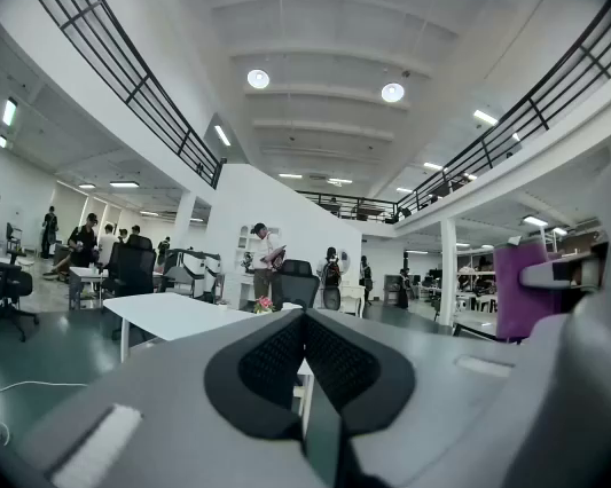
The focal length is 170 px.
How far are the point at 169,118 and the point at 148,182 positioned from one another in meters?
1.885

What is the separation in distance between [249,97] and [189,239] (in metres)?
5.401

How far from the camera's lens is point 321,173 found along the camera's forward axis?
8.095 m

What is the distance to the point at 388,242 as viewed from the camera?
653.4 cm

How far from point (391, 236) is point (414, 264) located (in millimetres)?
1733

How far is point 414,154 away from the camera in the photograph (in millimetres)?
4811

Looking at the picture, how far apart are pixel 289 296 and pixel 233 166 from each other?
4.225 metres

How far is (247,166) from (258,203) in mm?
1237

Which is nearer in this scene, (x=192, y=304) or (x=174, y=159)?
(x=192, y=304)

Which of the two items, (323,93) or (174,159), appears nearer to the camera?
(174,159)

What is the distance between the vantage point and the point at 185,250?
9.147ft

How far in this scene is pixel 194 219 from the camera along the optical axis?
5.524 m

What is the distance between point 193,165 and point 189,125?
105.1 cm

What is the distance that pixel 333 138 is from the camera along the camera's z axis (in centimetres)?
597.8

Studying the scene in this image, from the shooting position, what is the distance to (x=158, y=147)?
2.225m

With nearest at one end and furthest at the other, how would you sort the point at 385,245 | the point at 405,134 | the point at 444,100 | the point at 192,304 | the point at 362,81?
the point at 192,304
the point at 444,100
the point at 362,81
the point at 405,134
the point at 385,245

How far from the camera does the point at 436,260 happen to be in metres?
6.205

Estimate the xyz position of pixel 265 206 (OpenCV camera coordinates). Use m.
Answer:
(-1.000, -0.919, 4.157)

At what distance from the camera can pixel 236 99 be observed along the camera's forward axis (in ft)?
13.650

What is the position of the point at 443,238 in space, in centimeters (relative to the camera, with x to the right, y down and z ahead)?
(320.3, -5.8, 342.4)

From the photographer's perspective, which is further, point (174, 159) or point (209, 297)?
point (209, 297)

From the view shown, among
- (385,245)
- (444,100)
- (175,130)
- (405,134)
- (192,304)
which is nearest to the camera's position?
(192,304)

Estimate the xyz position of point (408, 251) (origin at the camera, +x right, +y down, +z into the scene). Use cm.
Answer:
(411.5, 35.8, 634.7)
